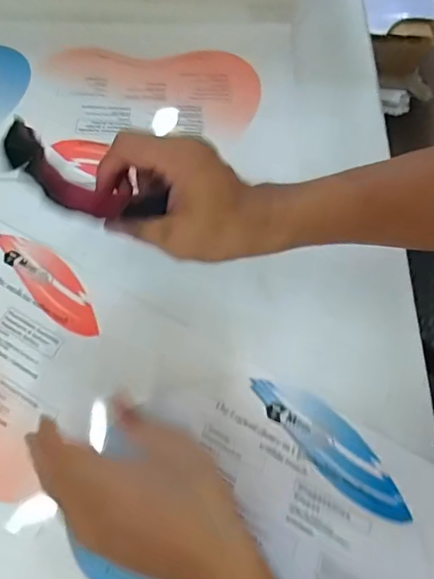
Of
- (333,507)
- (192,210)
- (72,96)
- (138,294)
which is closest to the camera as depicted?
(192,210)

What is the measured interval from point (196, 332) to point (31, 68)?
1.377 feet

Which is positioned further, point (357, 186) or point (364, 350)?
point (364, 350)

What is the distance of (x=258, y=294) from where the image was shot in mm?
513

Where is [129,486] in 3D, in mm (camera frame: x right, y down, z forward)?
(-57, 118, 323)

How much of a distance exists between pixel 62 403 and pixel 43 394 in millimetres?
20

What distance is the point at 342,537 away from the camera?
459 millimetres

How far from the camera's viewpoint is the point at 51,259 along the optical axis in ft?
1.697

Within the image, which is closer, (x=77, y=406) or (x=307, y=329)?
(x=77, y=406)

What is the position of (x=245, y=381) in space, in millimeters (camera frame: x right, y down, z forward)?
(23, 83, 500)

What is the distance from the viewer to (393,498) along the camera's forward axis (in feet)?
1.542

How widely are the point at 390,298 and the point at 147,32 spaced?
0.481 meters

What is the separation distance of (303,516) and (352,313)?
0.185m

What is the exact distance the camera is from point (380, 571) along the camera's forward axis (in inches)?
17.76

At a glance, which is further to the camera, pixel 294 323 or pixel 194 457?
pixel 294 323

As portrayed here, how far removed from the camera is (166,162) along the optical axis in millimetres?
311

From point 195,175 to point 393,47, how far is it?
1298 mm

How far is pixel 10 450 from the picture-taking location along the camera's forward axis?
1.479ft

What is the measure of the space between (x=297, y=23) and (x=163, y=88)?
20.6cm

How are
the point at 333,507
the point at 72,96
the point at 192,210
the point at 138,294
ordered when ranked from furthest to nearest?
the point at 72,96
the point at 138,294
the point at 333,507
the point at 192,210

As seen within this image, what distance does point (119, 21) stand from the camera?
25.32 inches

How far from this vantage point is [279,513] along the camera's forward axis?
1.516 ft

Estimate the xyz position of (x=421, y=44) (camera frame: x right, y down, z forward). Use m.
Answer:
(0.556, -0.683, 1.359)
